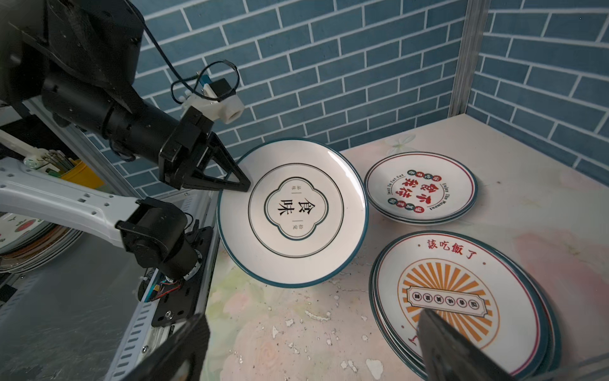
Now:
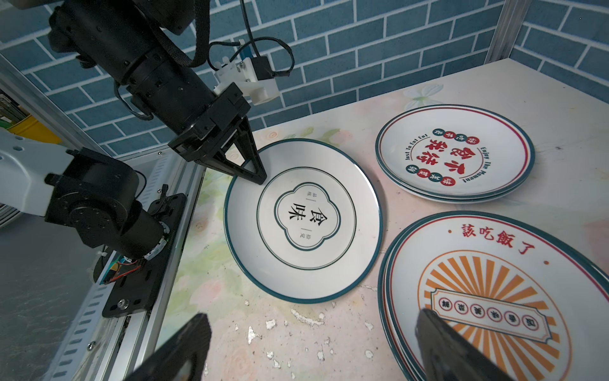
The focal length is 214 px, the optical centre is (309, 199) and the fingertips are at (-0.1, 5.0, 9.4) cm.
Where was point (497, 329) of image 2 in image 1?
[451, 310]
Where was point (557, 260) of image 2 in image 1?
[491, 261]
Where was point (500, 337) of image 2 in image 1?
[454, 315]
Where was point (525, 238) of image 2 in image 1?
[470, 248]
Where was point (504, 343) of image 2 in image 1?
[456, 319]
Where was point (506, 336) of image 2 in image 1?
[457, 314]
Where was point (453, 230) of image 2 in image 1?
[421, 244]
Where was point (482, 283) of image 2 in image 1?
[442, 280]
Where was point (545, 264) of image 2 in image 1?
[483, 264]
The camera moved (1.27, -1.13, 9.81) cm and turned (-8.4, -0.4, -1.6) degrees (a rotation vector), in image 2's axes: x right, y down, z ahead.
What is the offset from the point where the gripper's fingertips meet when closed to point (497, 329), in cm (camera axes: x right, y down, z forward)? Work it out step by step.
Same point in image 1: (451, 310)
Lens distortion: small
With the camera's turn undone = (451, 310) rotated by (8.4, 0.4, 1.6) degrees = (442, 277)
Disparity in x = 442 - 497 = -55 px
Pixels from centre = 442 - 309 = 133 px
Depth = (focal length * move right - pixels from centre * move ahead) / disparity = (214 * 1.27 - 133 * 9.81) / (-55) = (271.78 - 1304.73) / (-55) = -1032.95 / (-55) = 18.8 cm
Right of the camera: about 16.5 cm
Down from the camera: about 10.7 cm
Offset = (right, down, depth) - fingertips = (16.5, 10.7, 18.8) - (-0.1, 5.0, 9.4) = (16.6, 5.7, 9.4) cm
Is that point where the fingertips would close? no
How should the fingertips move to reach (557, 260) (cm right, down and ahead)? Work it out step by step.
Same point in image 1: (491, 261)
Lens distortion: small
With the camera's turn undone = (491, 261) rotated by (8.4, 0.4, 1.6) degrees = (486, 233)
Disparity in x = 486 - 557 = -71 px
Pixels from centre = 486 - 309 = 177 px
Depth = (focal length * move right - pixels from centre * move ahead) / disparity = (214 * 1.27 - 177 * 9.81) / (-71) = (271.78 - 1736.37) / (-71) = -1464.59 / (-71) = 20.6 cm
Right of the camera: about 24.0 cm
Down from the camera: about 5.4 cm
Offset = (right, down, depth) - fingertips = (24.0, 5.4, 20.6) - (-0.1, 5.0, 9.4) = (24.1, 0.4, 11.2) cm
Is that point where the fingertips would close? no
